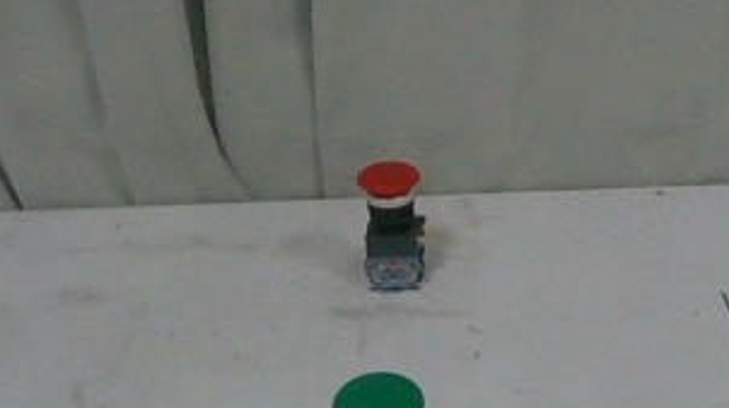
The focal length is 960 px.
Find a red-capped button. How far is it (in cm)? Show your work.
Position in the image: (385, 182)
Edges: (358, 179), (418, 179)
Size in the image = 418 - 358 = 60 px
Real size ≈ 3.6 cm
Distance = focal length * real size / size in the image = 960 * 3.6 / 60 = 57.6 cm
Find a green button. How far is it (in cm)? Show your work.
Position in the image: (380, 406)
Edges: (334, 405), (423, 405)
Size in the image = 423 - 334 = 89 px
Real size ≈ 3.7 cm
Distance = focal length * real size / size in the image = 960 * 3.7 / 89 = 39.9 cm
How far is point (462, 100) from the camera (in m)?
0.662
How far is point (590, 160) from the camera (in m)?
0.699
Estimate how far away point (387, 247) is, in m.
0.592
